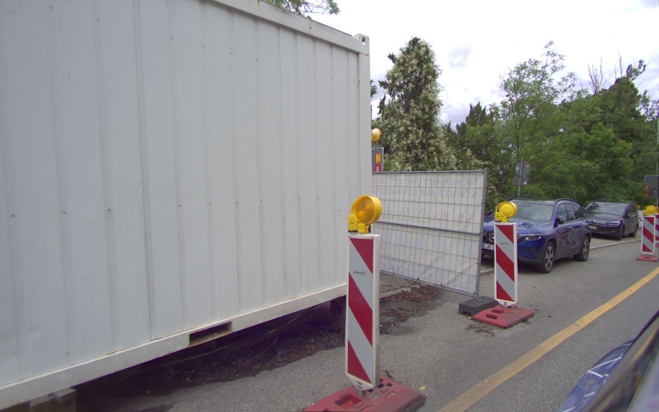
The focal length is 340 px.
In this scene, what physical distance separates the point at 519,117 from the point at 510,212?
1168cm

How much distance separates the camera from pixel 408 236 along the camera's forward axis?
234 inches

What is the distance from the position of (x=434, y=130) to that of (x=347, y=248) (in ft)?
33.3

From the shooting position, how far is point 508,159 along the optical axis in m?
19.2

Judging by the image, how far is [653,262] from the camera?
8.95 m

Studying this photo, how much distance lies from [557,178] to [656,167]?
52.0ft

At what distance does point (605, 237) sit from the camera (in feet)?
49.3

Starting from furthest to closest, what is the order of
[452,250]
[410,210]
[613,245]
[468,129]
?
1. [468,129]
2. [613,245]
3. [410,210]
4. [452,250]

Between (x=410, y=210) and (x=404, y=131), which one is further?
(x=404, y=131)

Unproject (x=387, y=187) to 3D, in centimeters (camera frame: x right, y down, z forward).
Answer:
(115, -26, 632)

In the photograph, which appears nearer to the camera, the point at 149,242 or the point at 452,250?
the point at 149,242

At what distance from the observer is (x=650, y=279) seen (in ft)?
22.7

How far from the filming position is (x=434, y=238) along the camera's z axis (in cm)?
555

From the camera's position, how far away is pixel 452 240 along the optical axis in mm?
5324

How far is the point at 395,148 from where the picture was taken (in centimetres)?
1604

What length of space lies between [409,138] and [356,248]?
9.07 metres

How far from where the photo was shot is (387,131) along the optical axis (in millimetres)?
15943

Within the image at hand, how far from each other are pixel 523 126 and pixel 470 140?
327 centimetres

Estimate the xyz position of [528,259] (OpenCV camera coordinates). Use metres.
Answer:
(4.45, 1.21, 7.46)

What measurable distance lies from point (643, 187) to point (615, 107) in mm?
7811

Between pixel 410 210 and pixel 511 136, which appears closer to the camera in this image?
pixel 410 210

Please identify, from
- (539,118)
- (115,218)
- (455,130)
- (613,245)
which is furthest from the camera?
(455,130)

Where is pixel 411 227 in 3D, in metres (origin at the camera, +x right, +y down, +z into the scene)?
(1.48, 0.43, 5.90)
